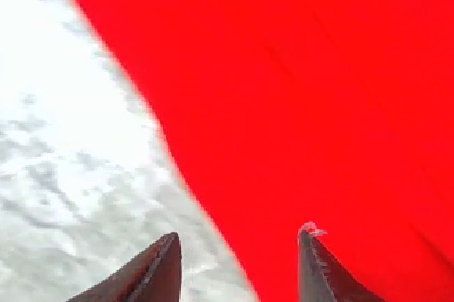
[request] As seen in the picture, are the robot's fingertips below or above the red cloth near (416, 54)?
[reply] Below
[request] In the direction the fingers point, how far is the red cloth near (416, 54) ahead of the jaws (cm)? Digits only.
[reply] 9.5
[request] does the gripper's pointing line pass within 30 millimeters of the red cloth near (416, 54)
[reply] No
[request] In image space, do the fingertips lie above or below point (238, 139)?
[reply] Below
